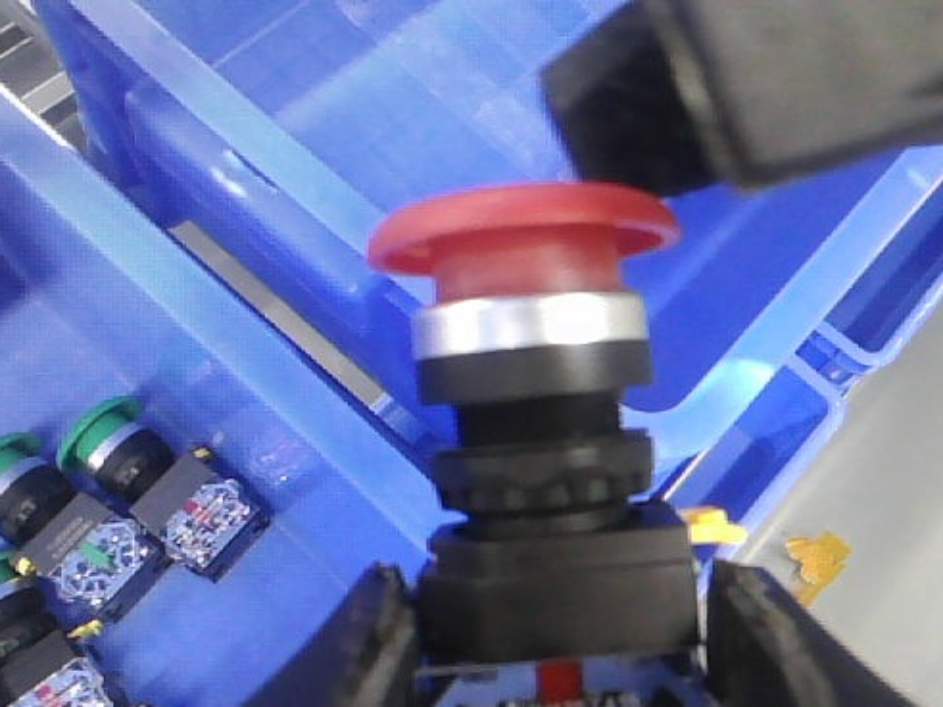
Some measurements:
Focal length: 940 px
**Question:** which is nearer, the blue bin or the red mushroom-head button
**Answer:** The nearer one is the red mushroom-head button.

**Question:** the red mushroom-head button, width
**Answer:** 12 mm or so.

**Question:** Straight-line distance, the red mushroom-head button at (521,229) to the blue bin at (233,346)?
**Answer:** Roughly 180 mm in a straight line.

